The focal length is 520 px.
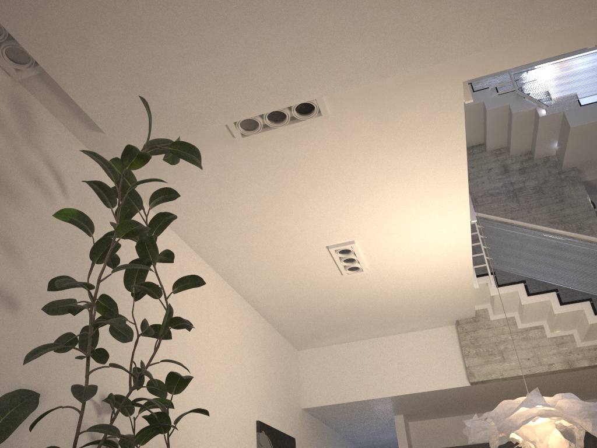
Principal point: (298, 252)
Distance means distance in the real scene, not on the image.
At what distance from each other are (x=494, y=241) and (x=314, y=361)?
293 cm

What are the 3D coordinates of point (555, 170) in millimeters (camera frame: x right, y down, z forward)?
(3645, -1169, 7326)

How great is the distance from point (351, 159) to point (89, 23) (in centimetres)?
195

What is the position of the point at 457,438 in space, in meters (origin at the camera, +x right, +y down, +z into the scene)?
(2.47, 2.88, 8.01)

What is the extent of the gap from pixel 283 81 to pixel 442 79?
1008mm

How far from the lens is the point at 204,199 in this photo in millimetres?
4122

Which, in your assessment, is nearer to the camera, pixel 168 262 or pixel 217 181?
pixel 168 262

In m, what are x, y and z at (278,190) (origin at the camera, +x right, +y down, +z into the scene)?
(-0.15, -0.49, 4.08)

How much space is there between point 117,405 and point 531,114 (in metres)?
6.31

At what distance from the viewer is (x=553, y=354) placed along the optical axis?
6228 mm

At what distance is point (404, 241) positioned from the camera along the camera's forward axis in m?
4.90

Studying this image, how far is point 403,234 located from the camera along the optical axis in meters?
4.79

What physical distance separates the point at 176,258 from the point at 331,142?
1.74 metres

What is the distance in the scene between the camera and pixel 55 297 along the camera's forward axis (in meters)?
2.94

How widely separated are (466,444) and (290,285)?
4.41 metres

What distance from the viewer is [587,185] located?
292 inches

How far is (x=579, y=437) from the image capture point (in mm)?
3822

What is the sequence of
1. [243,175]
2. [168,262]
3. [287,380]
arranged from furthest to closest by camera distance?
[287,380] → [243,175] → [168,262]

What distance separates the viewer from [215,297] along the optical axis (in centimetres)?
507

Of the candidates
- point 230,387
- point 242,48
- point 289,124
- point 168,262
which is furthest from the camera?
point 230,387

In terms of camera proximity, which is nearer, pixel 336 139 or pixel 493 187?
pixel 336 139

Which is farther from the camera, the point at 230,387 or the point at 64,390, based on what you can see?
the point at 230,387

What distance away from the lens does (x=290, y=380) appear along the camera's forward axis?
682 cm
